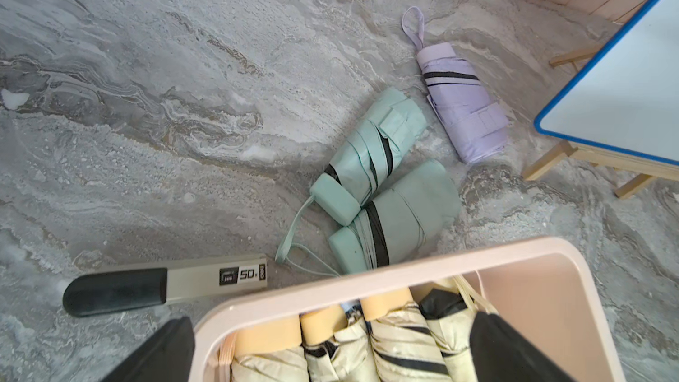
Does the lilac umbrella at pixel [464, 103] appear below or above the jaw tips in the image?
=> The lilac umbrella at pixel [464, 103] appears above the jaw tips in the image.
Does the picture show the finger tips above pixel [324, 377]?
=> Yes.
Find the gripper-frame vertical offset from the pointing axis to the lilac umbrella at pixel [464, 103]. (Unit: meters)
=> Move the gripper 0.030 meters down.
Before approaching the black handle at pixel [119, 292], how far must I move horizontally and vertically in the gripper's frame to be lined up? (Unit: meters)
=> Move the gripper 0.154 meters to the left and 0.093 meters down.
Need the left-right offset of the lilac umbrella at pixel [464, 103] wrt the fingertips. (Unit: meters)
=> Something like 0.168 meters to the right.
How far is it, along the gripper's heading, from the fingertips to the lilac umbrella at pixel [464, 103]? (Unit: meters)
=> Still 0.307 meters.
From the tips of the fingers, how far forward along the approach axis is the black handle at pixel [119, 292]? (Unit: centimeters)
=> 9.2 centimeters in the pointing direction.
